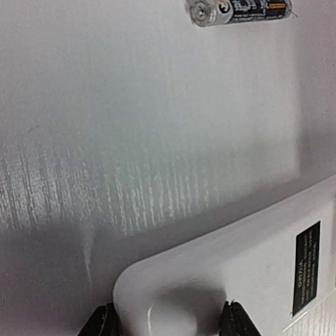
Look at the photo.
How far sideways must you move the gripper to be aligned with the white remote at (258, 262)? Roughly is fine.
right by 29 millimetres
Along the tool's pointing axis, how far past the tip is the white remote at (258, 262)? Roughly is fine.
approx. 15 millimetres
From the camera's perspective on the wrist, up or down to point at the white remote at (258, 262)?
up
